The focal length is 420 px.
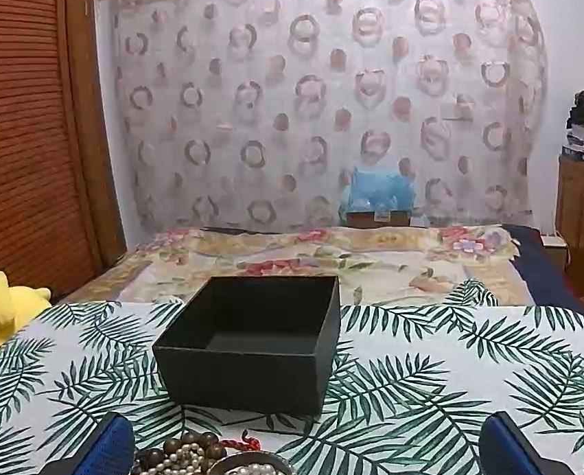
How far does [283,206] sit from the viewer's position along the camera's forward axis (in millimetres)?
2286

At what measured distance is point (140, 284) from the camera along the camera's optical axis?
1220 millimetres

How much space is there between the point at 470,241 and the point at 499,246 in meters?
0.11

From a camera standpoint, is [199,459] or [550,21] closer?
[199,459]

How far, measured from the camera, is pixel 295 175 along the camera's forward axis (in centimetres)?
222.4

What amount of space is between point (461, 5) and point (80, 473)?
2.29 m

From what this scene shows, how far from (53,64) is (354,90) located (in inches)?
55.51

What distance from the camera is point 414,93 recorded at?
1.99m

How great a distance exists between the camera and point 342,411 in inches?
11.58

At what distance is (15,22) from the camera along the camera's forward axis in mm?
986

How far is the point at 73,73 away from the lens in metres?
1.30

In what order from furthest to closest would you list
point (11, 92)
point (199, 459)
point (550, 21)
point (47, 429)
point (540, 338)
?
point (550, 21)
point (11, 92)
point (540, 338)
point (47, 429)
point (199, 459)

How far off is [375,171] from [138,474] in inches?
80.59

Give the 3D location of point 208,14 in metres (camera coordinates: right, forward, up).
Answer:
(-0.447, 2.027, 1.217)

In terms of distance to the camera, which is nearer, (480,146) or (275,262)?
(275,262)

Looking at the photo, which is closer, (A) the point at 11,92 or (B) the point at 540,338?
(B) the point at 540,338

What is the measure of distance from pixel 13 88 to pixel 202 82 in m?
1.23

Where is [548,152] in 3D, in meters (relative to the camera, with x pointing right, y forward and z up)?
(1.339, 1.917, 0.500)

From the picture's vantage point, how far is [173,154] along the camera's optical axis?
7.548 ft

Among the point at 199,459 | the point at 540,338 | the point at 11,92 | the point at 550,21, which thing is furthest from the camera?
the point at 550,21

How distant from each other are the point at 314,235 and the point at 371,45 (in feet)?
3.62

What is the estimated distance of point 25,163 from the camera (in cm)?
110.3

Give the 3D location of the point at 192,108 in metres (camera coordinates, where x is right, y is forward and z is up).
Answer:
(-0.540, 2.201, 0.717)
